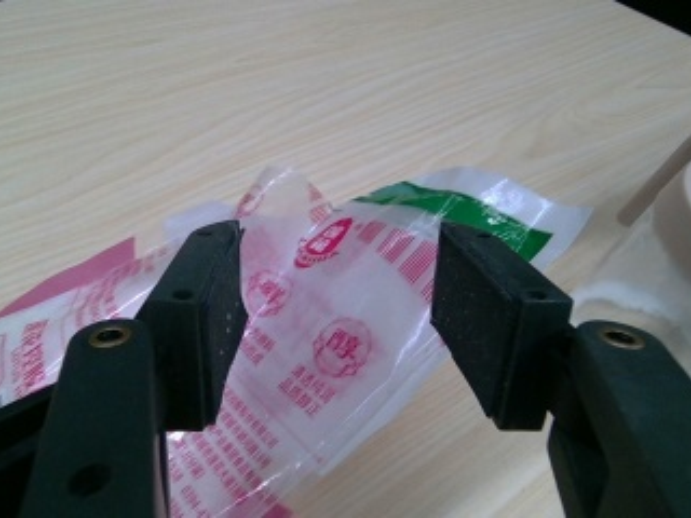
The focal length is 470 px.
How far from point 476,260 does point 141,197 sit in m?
0.210

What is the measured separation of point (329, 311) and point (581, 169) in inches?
9.54

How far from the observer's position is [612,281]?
0.653ft

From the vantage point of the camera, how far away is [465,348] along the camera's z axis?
0.323 feet

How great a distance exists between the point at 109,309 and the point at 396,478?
0.122 m

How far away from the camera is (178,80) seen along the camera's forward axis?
0.322 m

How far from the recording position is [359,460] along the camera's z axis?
0.182 meters

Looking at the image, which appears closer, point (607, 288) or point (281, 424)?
point (281, 424)

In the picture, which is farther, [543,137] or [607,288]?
[543,137]

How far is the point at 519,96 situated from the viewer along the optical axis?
37.1 centimetres

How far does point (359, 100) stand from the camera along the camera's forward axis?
0.337m

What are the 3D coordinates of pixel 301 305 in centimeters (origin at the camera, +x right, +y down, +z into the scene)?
(-1.6, 1.6, 16.5)

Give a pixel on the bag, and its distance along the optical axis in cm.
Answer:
(327, 324), 15.7 cm

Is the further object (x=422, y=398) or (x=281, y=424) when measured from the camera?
(x=422, y=398)

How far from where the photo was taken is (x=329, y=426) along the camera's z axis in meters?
0.134

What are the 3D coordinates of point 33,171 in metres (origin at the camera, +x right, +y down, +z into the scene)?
(-0.176, -0.049, 0.248)

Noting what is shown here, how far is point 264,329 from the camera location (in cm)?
16.2

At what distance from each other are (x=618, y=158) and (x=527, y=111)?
0.230 feet
